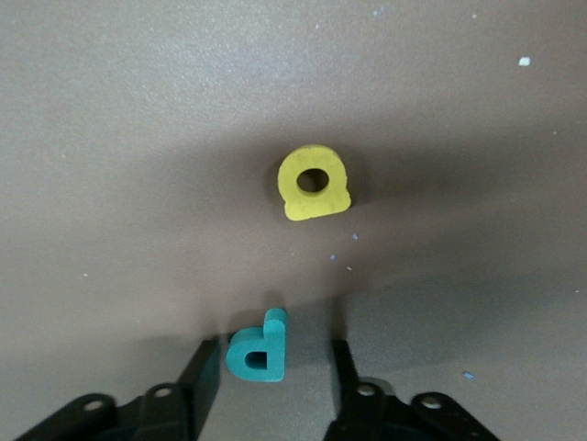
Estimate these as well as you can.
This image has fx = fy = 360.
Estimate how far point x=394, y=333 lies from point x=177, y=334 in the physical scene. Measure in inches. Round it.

Approx. 4 inches

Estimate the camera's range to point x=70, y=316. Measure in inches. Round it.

Approx. 6 inches

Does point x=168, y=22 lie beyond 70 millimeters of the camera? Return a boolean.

True

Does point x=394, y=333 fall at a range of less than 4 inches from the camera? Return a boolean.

False

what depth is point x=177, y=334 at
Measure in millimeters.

Approx. 153 millimeters

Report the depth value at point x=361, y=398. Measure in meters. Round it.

Approx. 0.11 meters

